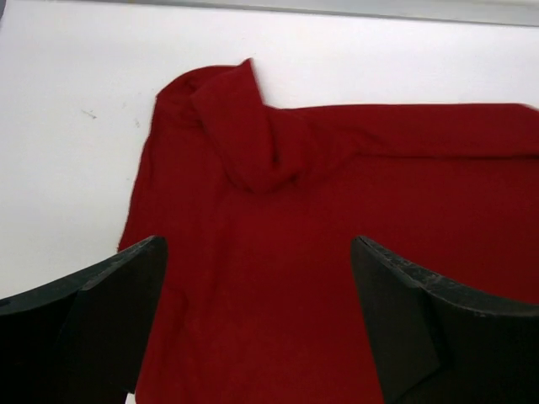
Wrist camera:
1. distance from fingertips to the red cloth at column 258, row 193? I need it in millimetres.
163 millimetres
